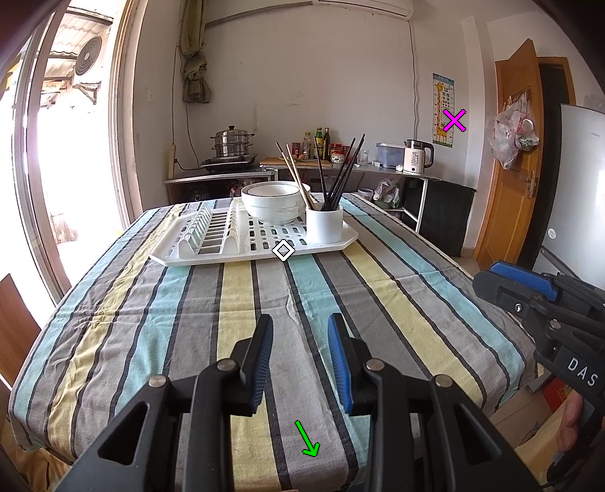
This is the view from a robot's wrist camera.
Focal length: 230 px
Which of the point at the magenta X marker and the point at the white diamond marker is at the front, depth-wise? The point at the white diamond marker.
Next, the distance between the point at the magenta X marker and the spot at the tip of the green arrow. 236.8 cm.
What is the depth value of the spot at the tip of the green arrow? 12.8 cm.
